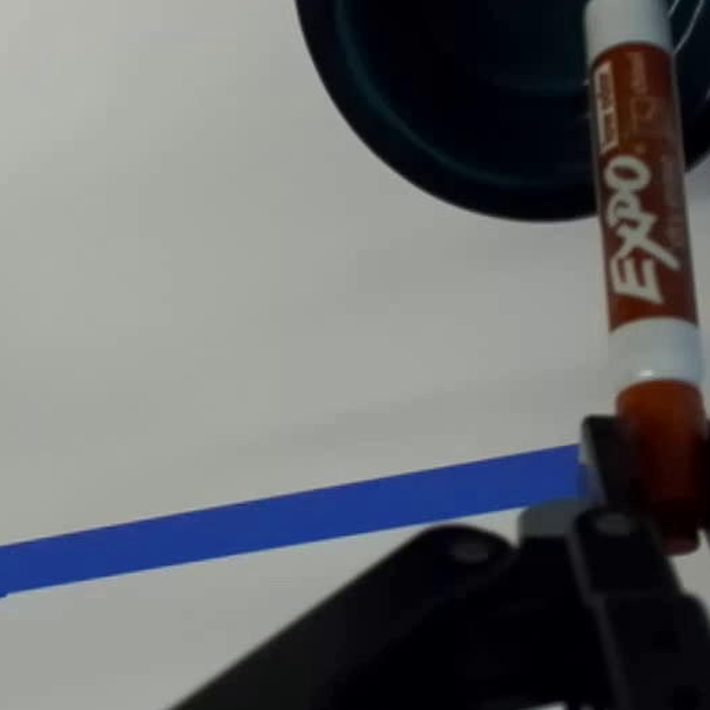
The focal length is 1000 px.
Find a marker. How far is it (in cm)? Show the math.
Pixel: (631, 71)
Opposite edges: (604, 271), (691, 263)
Apparent span = sqrt((691 - 604)**2 + (271 - 263)**2) = 87 px
Real span ~ 1.6 cm
Distance from the camera = focal length * real span / apparent span = 1000 * 1.6 / 87 = 18.4 cm
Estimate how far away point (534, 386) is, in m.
0.356
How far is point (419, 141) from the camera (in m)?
0.223
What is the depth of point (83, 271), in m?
0.346
